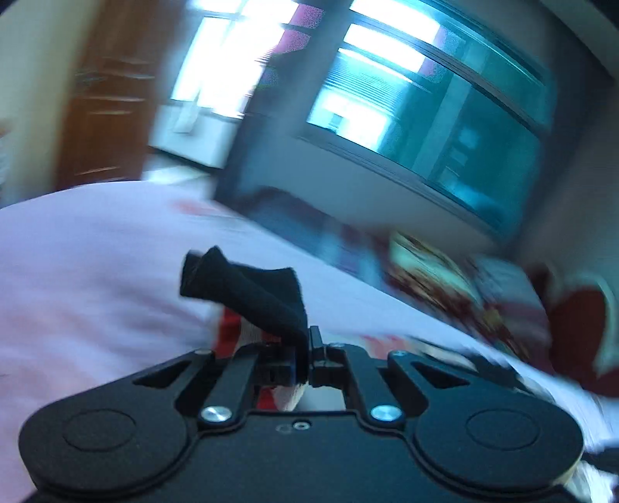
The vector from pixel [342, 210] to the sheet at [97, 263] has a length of 1.64 m.
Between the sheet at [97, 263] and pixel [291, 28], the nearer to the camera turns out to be the sheet at [97, 263].
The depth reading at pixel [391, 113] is 1.62 m.
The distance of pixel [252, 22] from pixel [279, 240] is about 3.37 m.
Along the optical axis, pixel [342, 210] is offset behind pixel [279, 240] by 1.30 m.
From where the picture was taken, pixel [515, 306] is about 1.19 m away.
